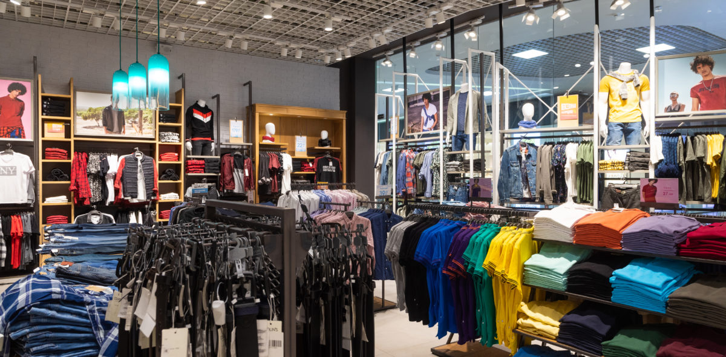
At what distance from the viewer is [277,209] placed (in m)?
1.75

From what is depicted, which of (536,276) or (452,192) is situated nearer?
(536,276)

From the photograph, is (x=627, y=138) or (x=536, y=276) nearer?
(x=536, y=276)

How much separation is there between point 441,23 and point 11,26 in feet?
20.6

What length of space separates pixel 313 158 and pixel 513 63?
3854mm

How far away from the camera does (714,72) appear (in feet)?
15.5

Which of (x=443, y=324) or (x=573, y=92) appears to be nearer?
(x=443, y=324)

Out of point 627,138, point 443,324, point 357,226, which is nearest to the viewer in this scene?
point 357,226

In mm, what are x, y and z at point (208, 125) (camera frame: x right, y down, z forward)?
(-2511, -860, 7609)

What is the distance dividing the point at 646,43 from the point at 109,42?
7664mm

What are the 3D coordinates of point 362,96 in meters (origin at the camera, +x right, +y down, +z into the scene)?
(-0.02, -1.60, 9.14)

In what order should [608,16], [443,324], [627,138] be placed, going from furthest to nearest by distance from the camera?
[608,16]
[627,138]
[443,324]

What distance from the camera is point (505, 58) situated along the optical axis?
7.09m

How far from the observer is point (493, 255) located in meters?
2.85

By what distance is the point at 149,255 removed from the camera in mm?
2045

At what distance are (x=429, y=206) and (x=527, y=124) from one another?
2.78 metres

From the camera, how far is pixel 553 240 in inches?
107

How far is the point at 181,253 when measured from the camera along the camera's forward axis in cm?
174

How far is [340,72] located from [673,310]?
317 inches

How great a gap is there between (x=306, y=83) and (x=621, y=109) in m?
5.70

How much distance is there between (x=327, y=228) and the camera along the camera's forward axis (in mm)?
2266

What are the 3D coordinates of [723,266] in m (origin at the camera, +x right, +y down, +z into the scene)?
(1.90, 0.46, 2.46)

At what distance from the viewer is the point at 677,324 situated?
8.19 ft
